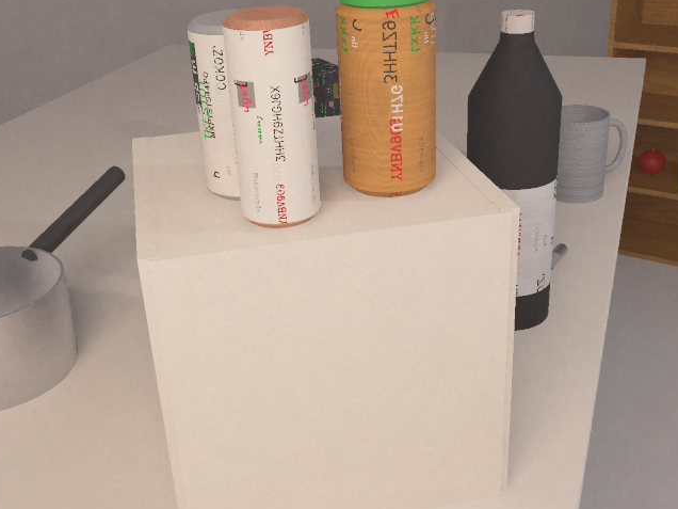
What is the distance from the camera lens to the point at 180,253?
55.1cm

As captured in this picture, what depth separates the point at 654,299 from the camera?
2268 mm

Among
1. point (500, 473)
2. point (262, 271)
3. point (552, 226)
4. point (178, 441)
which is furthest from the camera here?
point (552, 226)

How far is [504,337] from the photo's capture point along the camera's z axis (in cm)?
62.6

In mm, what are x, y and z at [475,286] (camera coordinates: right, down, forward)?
(93, 22, 603)

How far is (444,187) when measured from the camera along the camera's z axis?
0.628 metres

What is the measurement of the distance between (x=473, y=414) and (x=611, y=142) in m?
0.869

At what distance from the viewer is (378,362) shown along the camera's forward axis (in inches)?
24.08

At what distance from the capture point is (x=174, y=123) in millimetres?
1605

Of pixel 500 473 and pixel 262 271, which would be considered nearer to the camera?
pixel 262 271

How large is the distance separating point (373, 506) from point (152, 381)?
28.6 centimetres

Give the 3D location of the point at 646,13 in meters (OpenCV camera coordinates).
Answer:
(0.844, -0.661, 2.439)

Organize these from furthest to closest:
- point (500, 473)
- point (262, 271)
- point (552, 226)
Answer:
point (552, 226) > point (500, 473) > point (262, 271)

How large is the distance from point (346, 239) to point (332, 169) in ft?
0.393

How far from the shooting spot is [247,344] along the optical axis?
58.2 cm

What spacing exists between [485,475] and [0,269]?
0.556m

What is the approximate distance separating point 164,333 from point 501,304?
0.755ft

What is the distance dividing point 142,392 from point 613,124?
2.383 feet

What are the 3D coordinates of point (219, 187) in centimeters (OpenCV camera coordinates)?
(-8.4, -4.7, 62.1)

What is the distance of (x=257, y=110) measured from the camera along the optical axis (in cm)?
54.0

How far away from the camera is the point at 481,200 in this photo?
60.4cm

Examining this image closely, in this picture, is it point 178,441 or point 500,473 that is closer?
point 178,441
